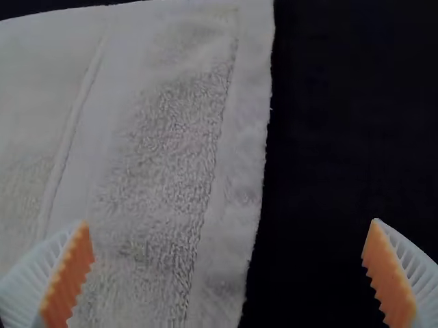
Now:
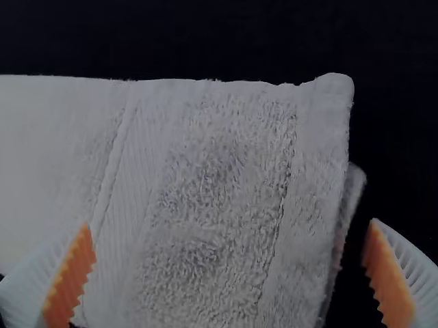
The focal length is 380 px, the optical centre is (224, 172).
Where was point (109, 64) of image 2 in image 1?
out of view
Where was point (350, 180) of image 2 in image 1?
moved
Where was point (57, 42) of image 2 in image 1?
out of view
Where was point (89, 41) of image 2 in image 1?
out of view
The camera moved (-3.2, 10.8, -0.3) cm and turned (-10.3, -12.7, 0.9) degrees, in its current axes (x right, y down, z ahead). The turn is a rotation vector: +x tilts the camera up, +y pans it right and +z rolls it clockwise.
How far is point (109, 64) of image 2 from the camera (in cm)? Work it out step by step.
Same point in image 1: out of view, so can't triangulate
Estimated depth ≈ 17.7 cm
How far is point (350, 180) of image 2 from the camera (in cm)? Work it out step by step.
Same point in image 1: it moved, so can't triangulate
Estimated depth ≈ 9.9 cm
